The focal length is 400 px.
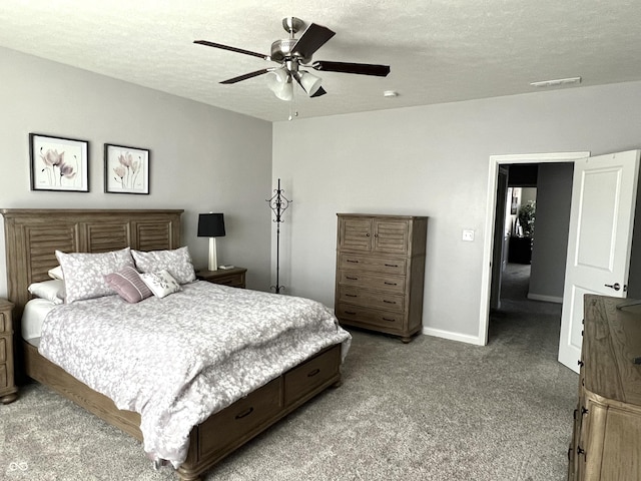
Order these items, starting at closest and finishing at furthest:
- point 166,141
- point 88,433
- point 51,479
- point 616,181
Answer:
1. point 51,479
2. point 88,433
3. point 616,181
4. point 166,141

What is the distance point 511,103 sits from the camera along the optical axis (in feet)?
13.8

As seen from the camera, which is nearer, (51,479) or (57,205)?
(51,479)

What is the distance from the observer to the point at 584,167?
3.83 m

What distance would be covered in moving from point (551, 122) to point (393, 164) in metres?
1.72

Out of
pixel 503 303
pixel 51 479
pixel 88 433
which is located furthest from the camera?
pixel 503 303

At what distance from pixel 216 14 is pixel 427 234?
328cm

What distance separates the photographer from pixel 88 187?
3.78m

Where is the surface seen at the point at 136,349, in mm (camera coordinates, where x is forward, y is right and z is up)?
(2350, -1082, -640)

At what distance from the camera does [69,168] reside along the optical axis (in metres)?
3.63

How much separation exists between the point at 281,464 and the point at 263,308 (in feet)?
3.43

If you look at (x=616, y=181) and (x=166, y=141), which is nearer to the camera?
(x=616, y=181)

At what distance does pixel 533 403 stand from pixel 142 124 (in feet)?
14.7

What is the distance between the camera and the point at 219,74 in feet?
12.1

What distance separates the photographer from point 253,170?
559cm

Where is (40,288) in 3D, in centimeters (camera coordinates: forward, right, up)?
(327, -229, -39)

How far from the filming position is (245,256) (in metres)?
5.59

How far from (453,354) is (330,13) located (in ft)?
11.2

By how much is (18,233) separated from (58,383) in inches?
49.8

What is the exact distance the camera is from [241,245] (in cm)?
552

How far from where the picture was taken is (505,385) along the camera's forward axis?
3.49m

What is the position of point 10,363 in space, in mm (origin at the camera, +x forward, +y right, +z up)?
(2984, -2318, -917)
